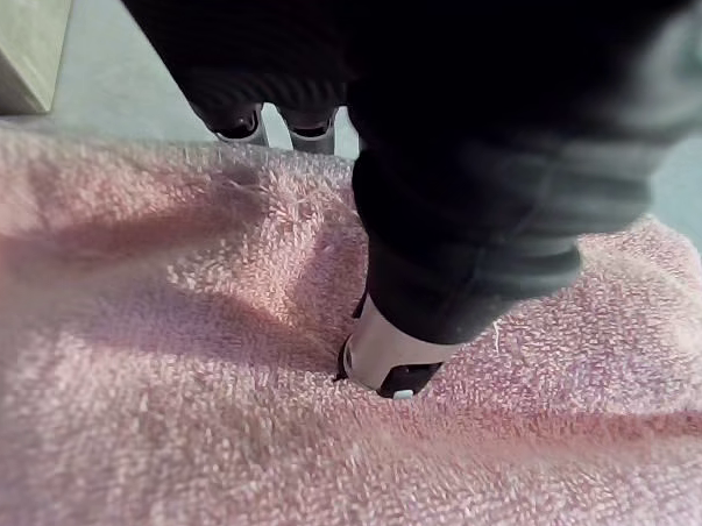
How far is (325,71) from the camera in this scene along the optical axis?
3.00 inches

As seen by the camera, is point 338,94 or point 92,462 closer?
point 338,94

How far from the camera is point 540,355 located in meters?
0.105

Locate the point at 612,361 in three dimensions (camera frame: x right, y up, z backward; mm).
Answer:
(80, -30, -104)

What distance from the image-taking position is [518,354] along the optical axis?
106mm

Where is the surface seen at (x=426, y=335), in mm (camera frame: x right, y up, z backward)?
(18, -17, -82)

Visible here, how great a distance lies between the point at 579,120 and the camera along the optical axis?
0.045 meters

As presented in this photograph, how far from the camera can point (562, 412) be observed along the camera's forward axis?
0.101 meters

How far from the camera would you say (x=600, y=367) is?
103 mm

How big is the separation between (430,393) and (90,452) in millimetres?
121

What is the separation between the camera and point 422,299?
7.2 centimetres

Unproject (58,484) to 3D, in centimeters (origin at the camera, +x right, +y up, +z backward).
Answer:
(-10.0, -7.6, -12.1)

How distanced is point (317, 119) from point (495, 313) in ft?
0.265

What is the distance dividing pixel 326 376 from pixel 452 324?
42 millimetres

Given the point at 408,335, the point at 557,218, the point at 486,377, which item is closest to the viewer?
the point at 557,218

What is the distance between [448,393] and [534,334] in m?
0.033

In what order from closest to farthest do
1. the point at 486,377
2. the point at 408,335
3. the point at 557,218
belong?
the point at 557,218 < the point at 408,335 < the point at 486,377

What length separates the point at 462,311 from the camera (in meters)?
0.071

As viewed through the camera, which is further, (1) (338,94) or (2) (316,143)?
(2) (316,143)

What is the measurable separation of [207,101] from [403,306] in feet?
0.253

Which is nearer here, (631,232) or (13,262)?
(631,232)

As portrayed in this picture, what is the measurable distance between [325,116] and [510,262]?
0.247 feet

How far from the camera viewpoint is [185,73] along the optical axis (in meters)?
0.086
